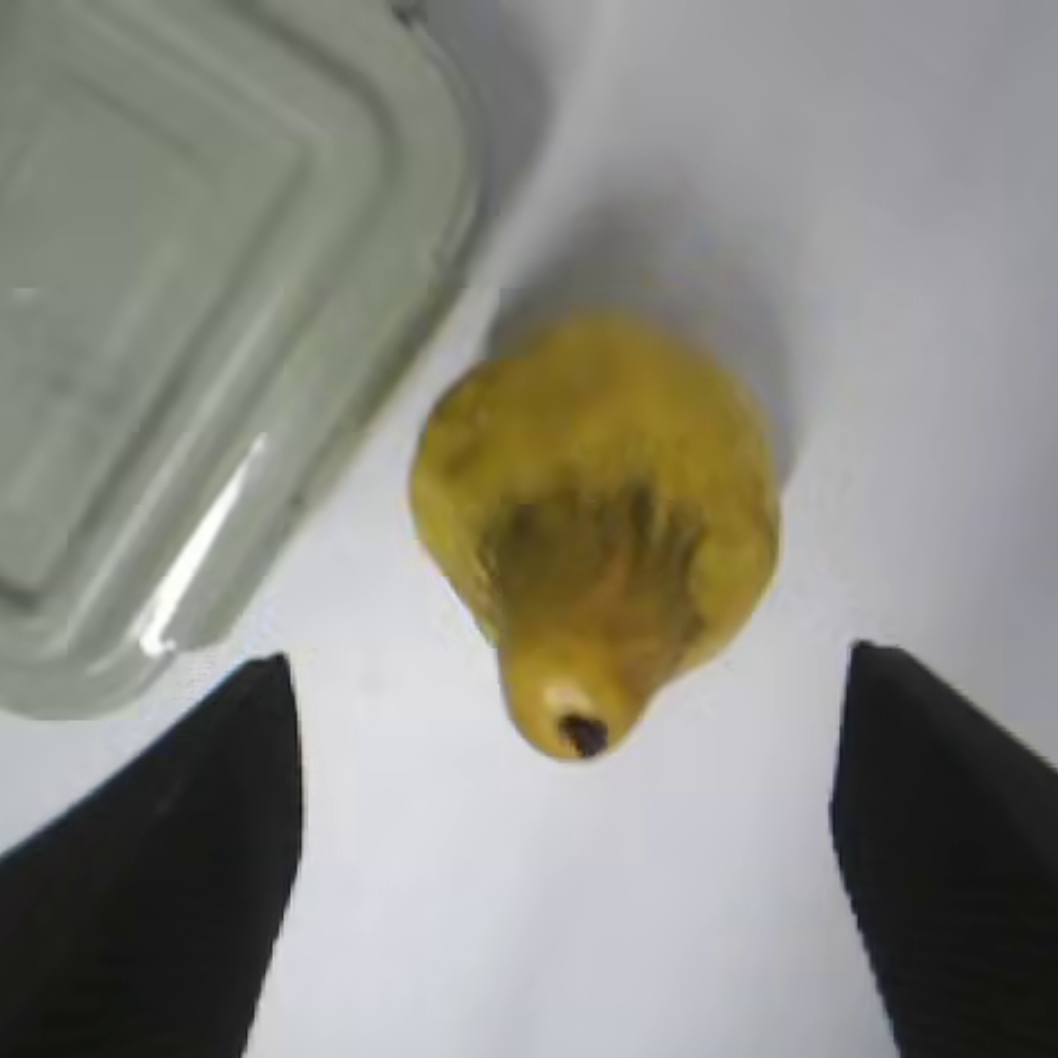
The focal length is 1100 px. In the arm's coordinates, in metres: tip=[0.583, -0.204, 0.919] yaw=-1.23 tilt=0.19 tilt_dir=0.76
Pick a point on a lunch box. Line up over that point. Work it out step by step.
Lunch box: at (100, 338)
Spot straight below the gripper: (583, 596)
Offset right in the image ~ -0.081 m
Offset up in the image ~ 0.034 m
Image right, in the arm's axes = (cos(yaw), sin(yaw)) = (cos(-1.23), sin(-1.23)) = (0.334, -0.942)
Image up, in the arm's axes = (-sin(yaw), cos(yaw)) = (0.942, 0.334)
Move = offset right * image right + offset up * image up = -0.081 * (0.334, -0.942) + 0.034 * (0.942, 0.334) = (0.005, 0.088) m
Target = tip + move = (0.583, -0.204) + (0.005, 0.088) = (0.588, -0.116) m
Distance to move = sqrt(0.005**2 + 0.088**2) = 0.088 m
Lined up already (within 0.02 m)? 0.088 >= 0.02, so no
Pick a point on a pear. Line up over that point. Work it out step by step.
Pear: at (608, 509)
Spot straight below the gripper: (583, 596)
Offset right in the image ~ 0.003 m
Offset up in the image ~ 0.008 m
Image right, in the arm's axes = (cos(yaw), sin(yaw)) = (cos(-1.23), sin(-1.23)) = (0.334, -0.942)
Image up, in the arm's axes = (-sin(yaw), cos(yaw)) = (0.942, 0.334)
Move = offset right * image right + offset up * image up = 0.003 * (0.334, -0.942) + 0.008 * (0.942, 0.334) = (0.009, 0.000) m
Target = tip + move = (0.583, -0.204) + (0.009, 0.000) = (0.592, -0.204) m
Distance to move = sqrt(0.009**2 + 0.000**2) = 0.009 m
Lined up already (within 0.02 m)? 0.009 < 0.02, so yes
